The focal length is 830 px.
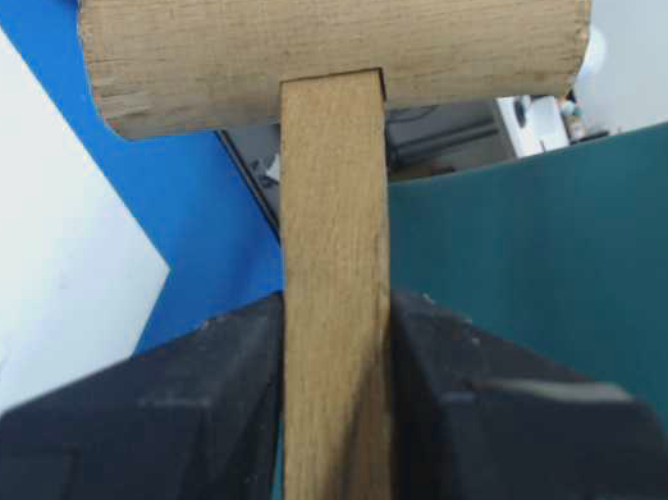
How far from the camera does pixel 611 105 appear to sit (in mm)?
1704

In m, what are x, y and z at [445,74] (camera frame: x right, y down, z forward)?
(0.021, -0.033, 0.157)

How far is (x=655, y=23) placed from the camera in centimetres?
157.4

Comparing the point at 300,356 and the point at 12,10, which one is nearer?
the point at 300,356

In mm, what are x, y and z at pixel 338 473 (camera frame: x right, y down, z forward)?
(1, 36, 132)

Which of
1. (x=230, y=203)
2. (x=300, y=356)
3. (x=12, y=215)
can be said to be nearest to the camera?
(x=300, y=356)

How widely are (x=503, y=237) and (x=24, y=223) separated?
0.36 m

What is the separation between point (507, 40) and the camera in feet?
0.51

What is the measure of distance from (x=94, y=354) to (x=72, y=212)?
3.27 inches

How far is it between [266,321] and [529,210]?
56.0 cm

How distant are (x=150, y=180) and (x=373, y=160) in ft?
1.42

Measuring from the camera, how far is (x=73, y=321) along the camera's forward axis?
45.3 cm

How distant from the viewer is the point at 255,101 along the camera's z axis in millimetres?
160

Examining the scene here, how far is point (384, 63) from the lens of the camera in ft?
0.51

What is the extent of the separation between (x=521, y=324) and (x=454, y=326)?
0.48 m

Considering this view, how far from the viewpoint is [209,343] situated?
106mm

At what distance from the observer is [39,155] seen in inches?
18.37

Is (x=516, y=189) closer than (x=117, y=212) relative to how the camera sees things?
No

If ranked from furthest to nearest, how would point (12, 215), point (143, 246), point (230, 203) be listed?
point (230, 203)
point (143, 246)
point (12, 215)

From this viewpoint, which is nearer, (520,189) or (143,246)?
(143,246)

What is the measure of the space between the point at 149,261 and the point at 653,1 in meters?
1.33

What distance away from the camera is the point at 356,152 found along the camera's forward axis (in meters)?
0.15

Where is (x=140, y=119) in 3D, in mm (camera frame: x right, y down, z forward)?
(-37, -25, 161)
